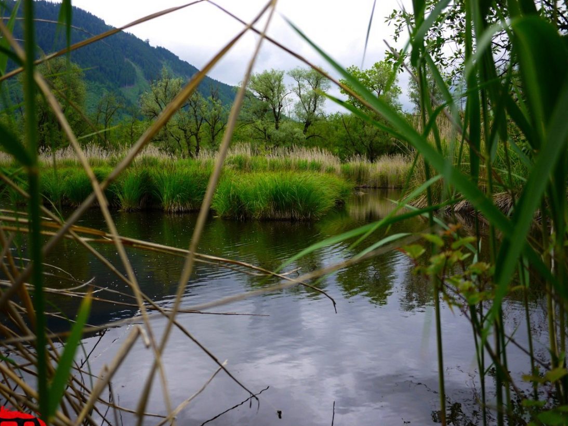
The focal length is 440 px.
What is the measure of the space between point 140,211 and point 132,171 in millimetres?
896

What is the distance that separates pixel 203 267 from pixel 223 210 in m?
3.87

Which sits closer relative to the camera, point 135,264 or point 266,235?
point 135,264

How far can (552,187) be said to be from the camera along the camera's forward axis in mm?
589

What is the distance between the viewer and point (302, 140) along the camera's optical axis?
113ft

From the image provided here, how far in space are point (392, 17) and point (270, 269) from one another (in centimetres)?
253

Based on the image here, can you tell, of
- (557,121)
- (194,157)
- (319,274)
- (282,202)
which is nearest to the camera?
(557,121)

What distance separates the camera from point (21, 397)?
72 cm

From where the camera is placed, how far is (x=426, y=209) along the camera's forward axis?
0.66 meters

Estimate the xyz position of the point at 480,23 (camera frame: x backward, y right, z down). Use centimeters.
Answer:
(-56, 25, -24)

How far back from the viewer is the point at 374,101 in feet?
1.91

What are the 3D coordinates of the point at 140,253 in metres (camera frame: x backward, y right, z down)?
(-4.05, -1.33, 0.37)

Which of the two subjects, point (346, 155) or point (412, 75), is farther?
point (346, 155)

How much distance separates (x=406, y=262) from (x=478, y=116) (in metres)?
2.79

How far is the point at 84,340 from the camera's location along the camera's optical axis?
1.81m

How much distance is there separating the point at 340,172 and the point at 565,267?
11.8 metres

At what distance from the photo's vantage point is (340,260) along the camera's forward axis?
3.39m

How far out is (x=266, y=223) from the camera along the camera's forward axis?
652 centimetres

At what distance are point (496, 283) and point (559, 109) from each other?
1.31 feet

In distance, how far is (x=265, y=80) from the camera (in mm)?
35081

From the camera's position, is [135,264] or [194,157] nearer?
[135,264]

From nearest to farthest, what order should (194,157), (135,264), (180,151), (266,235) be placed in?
(135,264) → (266,235) → (194,157) → (180,151)

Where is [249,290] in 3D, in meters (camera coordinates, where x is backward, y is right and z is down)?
(-2.63, -0.21, 0.47)
